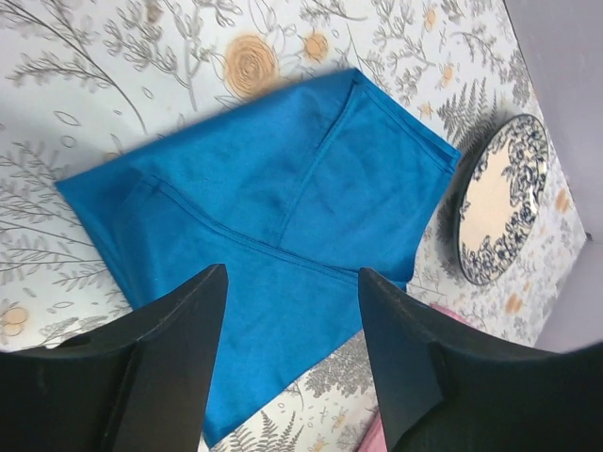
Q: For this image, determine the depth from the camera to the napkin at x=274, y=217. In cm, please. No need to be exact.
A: Around 27 cm.
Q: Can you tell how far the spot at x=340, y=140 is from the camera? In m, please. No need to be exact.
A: Around 0.29 m.
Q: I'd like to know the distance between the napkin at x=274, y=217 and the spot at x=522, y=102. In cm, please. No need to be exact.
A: Around 39 cm.
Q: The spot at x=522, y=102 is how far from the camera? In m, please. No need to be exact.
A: Around 0.46 m.
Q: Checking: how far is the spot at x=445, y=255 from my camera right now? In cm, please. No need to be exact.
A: Around 45 cm.
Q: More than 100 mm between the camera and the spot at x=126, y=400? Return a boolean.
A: False
